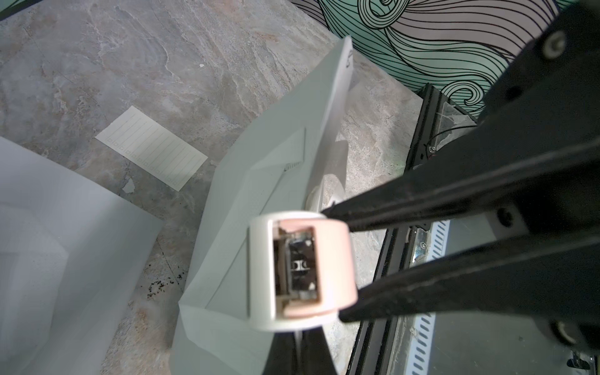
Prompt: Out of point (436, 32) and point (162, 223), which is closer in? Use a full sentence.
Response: Of point (436, 32) and point (162, 223), nearest the camera position is point (162, 223).

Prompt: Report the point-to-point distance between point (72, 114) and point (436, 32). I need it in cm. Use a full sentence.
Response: As the crow flies, point (72, 114) to point (436, 32) is 74.6 cm.

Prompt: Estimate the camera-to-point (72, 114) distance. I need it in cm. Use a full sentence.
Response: The estimated depth of point (72, 114) from the camera is 30.6 cm.

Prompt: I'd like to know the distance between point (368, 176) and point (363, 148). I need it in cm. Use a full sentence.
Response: The Euclidean distance from point (368, 176) to point (363, 148) measures 5.8 cm.

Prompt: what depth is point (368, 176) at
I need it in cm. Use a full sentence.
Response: Point (368, 176) appears at a camera distance of 41.9 cm.

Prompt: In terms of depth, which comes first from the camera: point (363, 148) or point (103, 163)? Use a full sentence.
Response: In the depth comparison of point (363, 148) and point (103, 163), the closer one is point (103, 163).

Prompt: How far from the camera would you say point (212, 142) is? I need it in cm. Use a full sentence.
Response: Along the camera's viewing axis, point (212, 142) is 35.2 cm out.

